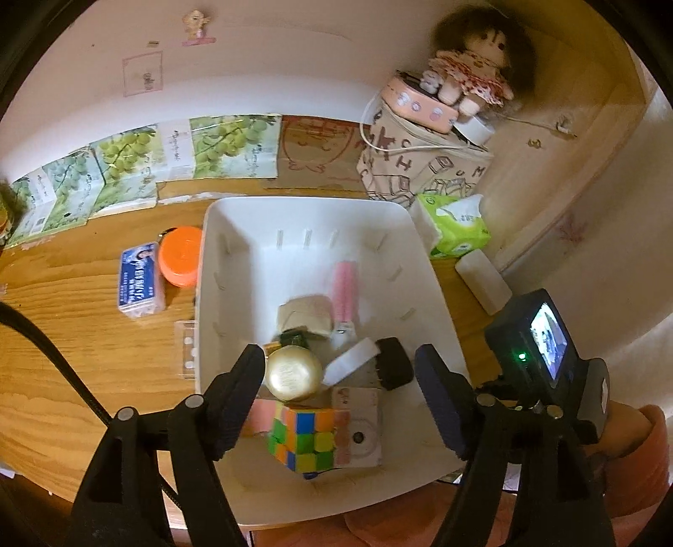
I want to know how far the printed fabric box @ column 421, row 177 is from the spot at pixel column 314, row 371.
Roughly 13.1 inches
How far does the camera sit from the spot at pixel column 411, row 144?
Roughly 12.8 inches
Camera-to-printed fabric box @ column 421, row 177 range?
Roughly 14.9 inches
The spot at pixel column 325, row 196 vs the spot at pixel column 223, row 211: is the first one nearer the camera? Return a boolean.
False
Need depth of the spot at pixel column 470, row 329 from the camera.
Roughly 14.4 inches
